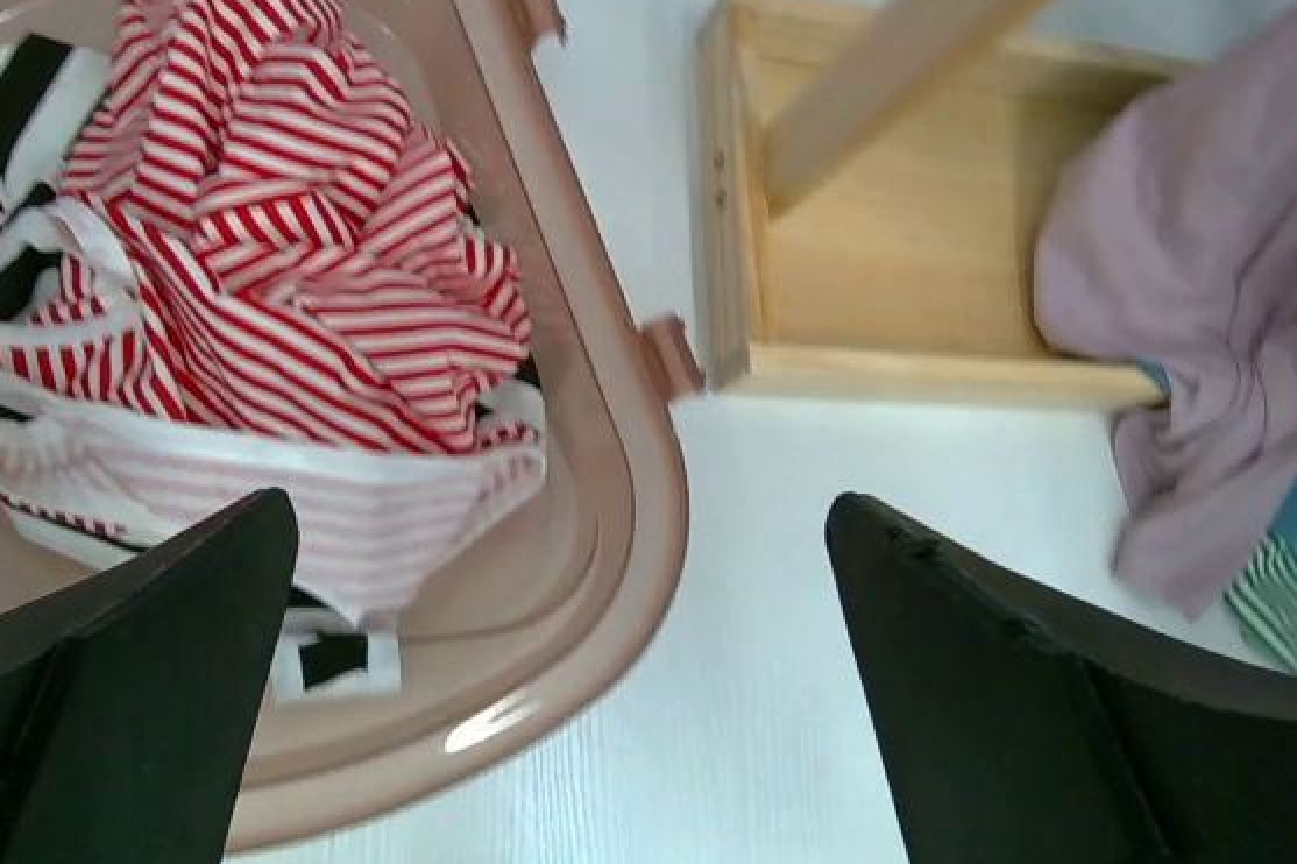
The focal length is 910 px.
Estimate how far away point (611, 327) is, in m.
0.40
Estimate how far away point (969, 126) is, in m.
0.61
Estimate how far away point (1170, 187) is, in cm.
53.6
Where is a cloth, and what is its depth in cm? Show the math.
Position in the image: (1179, 236)
Opposite edges: (1178, 78), (1178, 608)
Apparent size = 608 - 78 = 530 px
Actual size ~ 31.5 cm
Distance = focal length * actual size / apparent size = 910 * 31.5 / 530 = 54.1 cm
